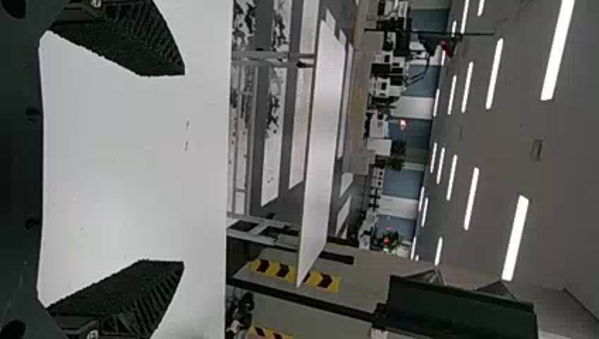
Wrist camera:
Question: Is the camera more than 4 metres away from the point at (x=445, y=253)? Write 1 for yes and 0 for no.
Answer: 1

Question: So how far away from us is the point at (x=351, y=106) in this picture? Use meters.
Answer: 6.64 metres, roughly.

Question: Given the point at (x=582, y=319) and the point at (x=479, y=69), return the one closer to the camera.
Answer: The closer one is the point at (x=582, y=319).

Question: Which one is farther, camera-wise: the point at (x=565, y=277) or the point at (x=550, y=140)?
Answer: The point at (x=550, y=140) sits farther back.

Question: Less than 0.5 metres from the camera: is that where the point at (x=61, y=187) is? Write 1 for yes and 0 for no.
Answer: 1

